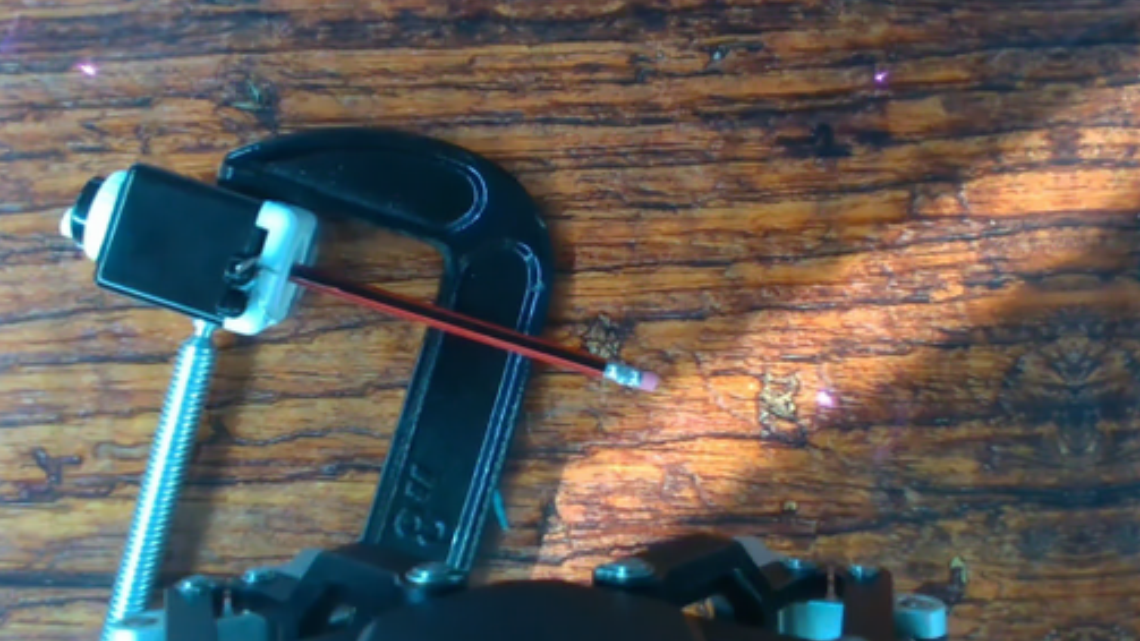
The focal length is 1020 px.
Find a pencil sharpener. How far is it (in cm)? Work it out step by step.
Position in the image: (193, 248)
Edges: (63, 213), (288, 276)
Apparent size = sqrt((288 - 63)^2 + (276 - 213)^2) = 234 px
Physical size ≈ 7.9 cm
Depth = focal length * physical size / apparent size = 1020 * 7.9 / 234 = 34.4 cm
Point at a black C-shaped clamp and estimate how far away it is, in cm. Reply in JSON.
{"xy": [404, 182], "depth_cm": 40.6}
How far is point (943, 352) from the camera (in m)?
0.42
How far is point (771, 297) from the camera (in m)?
0.42
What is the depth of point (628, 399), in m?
0.42
